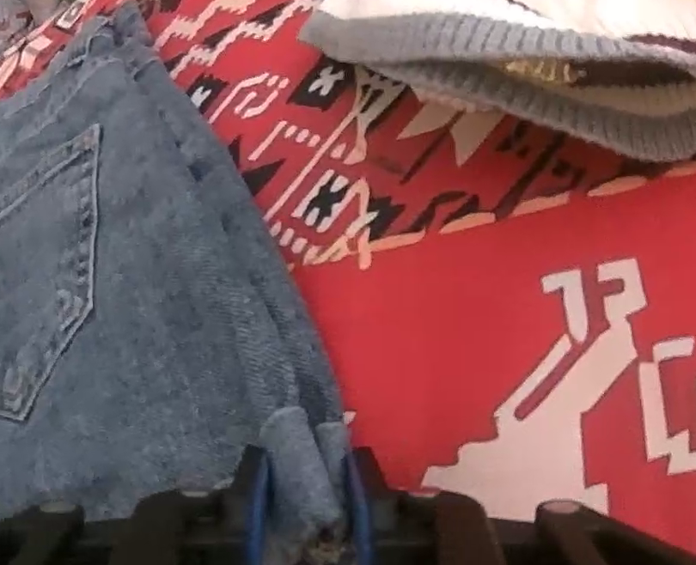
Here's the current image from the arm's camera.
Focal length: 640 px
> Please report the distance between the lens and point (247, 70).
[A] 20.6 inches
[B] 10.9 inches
B
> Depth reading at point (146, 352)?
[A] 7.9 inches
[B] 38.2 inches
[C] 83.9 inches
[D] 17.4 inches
A
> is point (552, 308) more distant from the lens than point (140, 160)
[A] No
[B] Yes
A
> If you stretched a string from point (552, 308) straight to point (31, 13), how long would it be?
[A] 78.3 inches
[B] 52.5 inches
A
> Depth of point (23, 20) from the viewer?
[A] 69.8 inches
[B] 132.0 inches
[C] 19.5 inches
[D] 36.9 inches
A
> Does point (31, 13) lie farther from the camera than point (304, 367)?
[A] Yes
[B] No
A
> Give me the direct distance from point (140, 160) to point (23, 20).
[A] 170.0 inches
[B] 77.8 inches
B
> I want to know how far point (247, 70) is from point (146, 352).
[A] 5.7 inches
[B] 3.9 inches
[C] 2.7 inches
A
